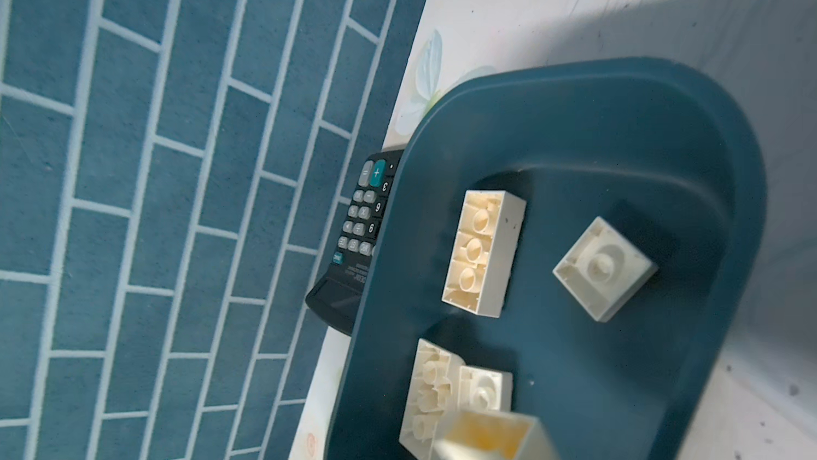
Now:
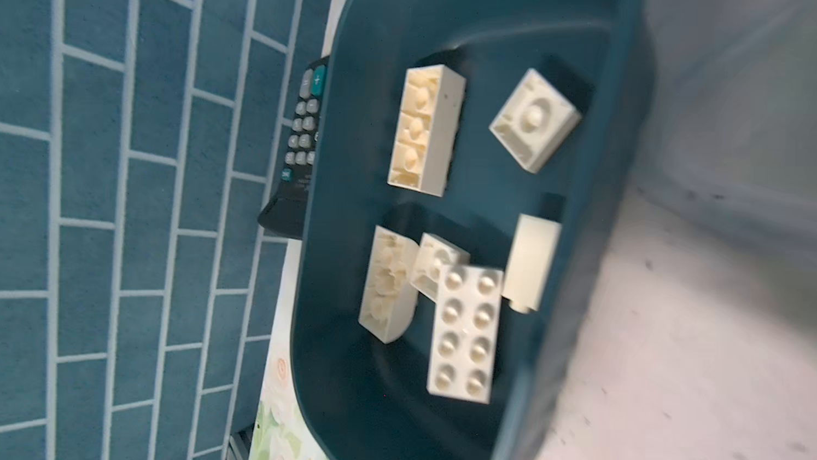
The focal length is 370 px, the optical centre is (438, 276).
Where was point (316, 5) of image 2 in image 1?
[381, 97]
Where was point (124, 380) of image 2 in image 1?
[160, 438]
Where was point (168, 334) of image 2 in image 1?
[207, 396]
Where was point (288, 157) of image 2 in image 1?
[341, 242]
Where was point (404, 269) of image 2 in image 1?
[448, 384]
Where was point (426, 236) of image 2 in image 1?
[476, 361]
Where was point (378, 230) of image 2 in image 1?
[421, 342]
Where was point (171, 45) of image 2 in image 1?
[247, 134]
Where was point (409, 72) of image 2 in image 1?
[469, 193]
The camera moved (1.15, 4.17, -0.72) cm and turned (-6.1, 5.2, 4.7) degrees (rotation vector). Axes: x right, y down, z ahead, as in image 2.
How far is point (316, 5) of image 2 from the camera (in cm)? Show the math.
In image 1: (381, 97)
Lens distortion: small, but non-square pixels can throw off triangulation
Estimated depth ≈ 35.7 cm
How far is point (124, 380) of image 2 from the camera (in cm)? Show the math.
In image 1: (160, 438)
Lens distortion: small, but non-square pixels can throw off triangulation
Estimated depth ≈ 38.1 cm
